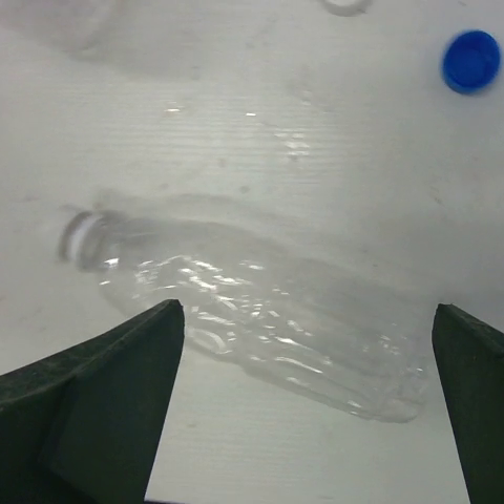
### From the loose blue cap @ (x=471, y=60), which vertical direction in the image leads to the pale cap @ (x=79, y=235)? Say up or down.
down

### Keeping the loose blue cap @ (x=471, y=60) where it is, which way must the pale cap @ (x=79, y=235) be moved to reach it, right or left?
right

